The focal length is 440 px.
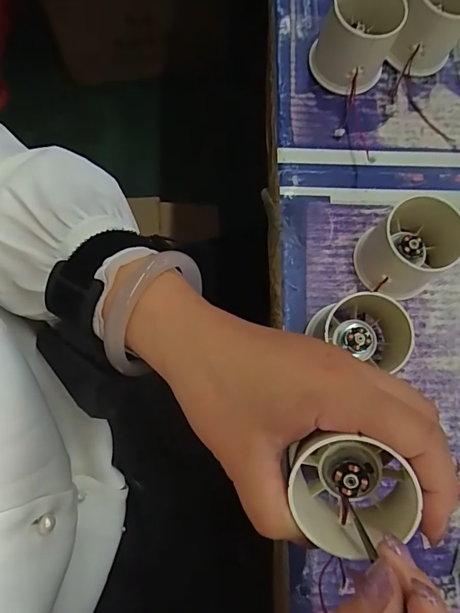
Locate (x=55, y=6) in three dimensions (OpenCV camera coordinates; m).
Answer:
(-0.365, -0.618, 0.936)

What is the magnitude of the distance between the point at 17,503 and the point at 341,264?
25.1 cm

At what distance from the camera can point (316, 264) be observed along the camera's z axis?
1.047 ft

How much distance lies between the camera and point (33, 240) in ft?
0.771

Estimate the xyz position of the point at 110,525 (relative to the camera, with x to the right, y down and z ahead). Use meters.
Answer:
(-0.081, 0.149, 0.281)

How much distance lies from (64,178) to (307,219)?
169 mm

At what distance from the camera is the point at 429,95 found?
36.0 centimetres

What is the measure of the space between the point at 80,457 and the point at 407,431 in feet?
0.695

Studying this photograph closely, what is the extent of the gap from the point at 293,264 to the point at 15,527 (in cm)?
23.2

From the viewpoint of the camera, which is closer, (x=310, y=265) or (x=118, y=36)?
(x=310, y=265)

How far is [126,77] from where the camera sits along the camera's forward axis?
1143 mm

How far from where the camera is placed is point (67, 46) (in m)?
1.029

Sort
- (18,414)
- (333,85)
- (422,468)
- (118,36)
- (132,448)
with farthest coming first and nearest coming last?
(118,36)
(333,85)
(132,448)
(18,414)
(422,468)

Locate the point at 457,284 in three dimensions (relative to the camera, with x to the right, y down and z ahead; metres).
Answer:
(0.163, -0.015, 0.322)

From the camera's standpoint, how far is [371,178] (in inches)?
13.31

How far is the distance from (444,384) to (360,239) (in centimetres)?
11.7

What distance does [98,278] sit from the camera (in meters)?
0.222

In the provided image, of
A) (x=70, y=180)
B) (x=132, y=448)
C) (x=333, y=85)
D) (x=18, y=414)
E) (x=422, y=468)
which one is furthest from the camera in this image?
(x=333, y=85)

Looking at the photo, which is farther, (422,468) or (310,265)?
(310,265)

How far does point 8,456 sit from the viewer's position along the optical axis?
193mm

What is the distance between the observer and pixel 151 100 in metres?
1.176

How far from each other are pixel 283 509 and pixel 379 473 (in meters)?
0.050

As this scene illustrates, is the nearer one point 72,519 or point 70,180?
point 72,519
